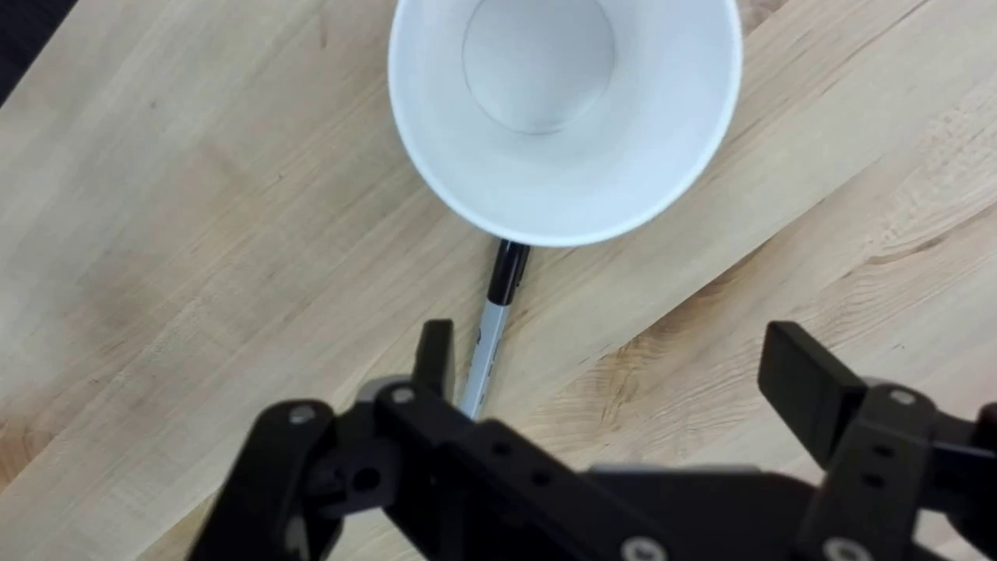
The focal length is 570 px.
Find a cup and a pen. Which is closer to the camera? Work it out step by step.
Cup: pixel (565, 96), depth ≈ 24.0 cm
Pen: pixel (489, 340), depth ≈ 28.3 cm
Depths: 24.0 < 28.3
Closer to the camera: cup
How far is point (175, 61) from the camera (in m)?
0.240
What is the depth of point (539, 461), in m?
0.089
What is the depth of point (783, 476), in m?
0.096
